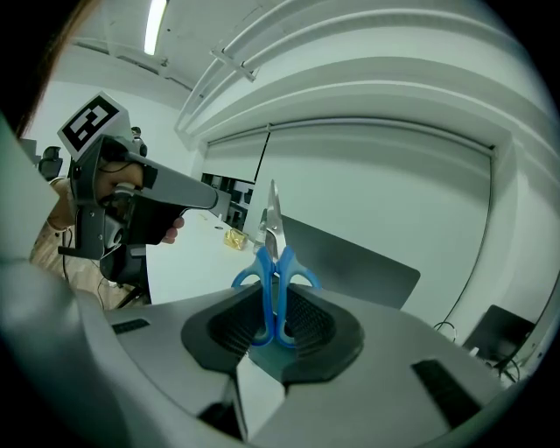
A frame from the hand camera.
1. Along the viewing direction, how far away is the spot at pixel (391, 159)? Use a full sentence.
By my estimate, the spot at pixel (391, 159) is 594 millimetres from the camera.
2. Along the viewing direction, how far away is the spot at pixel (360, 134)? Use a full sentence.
By my estimate, the spot at pixel (360, 134) is 706 millimetres from the camera.
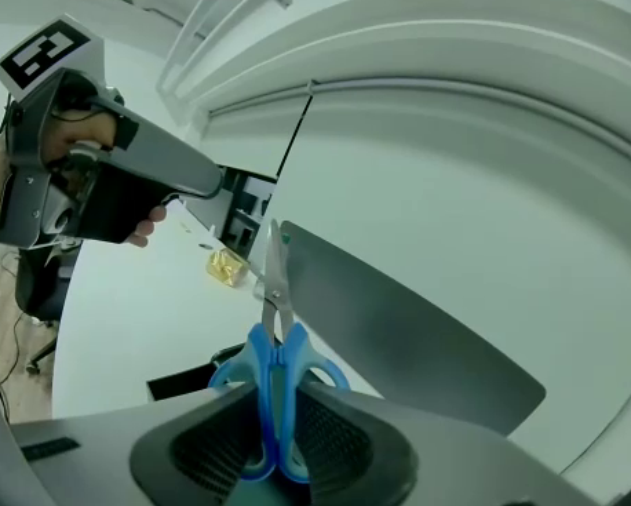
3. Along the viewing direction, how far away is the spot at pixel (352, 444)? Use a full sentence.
By my estimate, the spot at pixel (352, 444) is 57 millimetres from the camera.
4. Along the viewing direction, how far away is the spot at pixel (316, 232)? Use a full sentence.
By my estimate, the spot at pixel (316, 232) is 979 millimetres from the camera.
